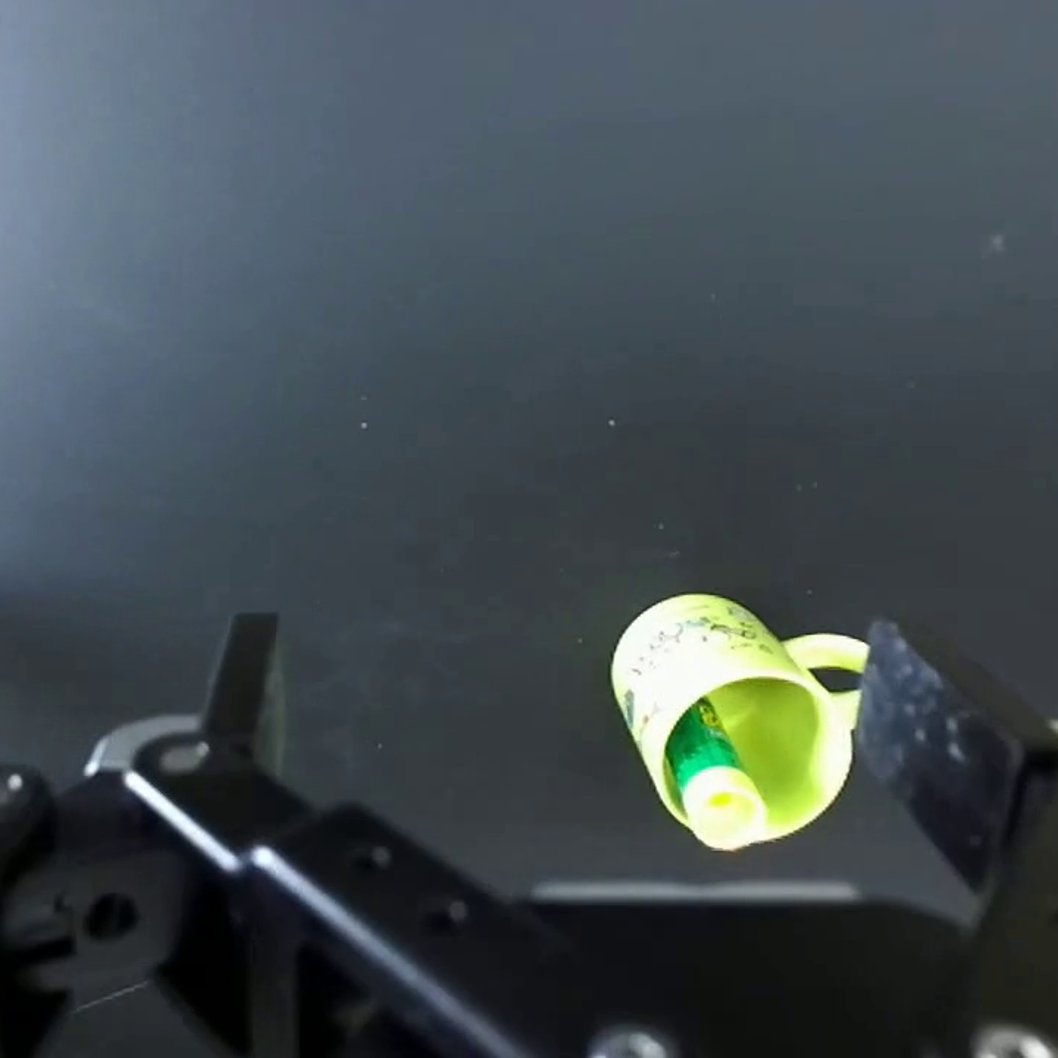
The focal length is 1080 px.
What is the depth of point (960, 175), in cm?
49.4
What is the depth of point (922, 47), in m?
0.478
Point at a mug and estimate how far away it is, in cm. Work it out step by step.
Pixel: (700, 651)
Edges: (615, 690), (849, 763)
Span in the image = √((849 - 615)² + (763 - 690)²) = 245 px
Real span ≈ 10.9 cm
Distance from the camera = focal length × real span / span in the image = 1080 × 10.9 / 245 = 48.0 cm
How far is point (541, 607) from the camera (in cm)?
55.5
